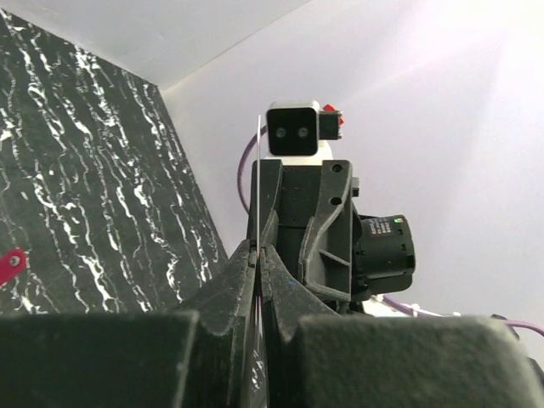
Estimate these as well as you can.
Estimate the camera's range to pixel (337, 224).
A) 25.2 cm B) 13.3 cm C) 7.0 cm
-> A
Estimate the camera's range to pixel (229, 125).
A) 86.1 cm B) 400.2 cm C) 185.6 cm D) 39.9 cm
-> A
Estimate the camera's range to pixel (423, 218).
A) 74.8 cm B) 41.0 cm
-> A
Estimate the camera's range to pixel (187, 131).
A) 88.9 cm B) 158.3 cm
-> A
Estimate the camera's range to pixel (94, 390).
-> 2.9 cm
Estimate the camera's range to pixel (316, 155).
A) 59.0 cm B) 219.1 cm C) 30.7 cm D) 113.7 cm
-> C
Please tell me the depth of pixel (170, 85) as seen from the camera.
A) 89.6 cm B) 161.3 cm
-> A
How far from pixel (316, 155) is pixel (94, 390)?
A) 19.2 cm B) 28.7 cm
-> B
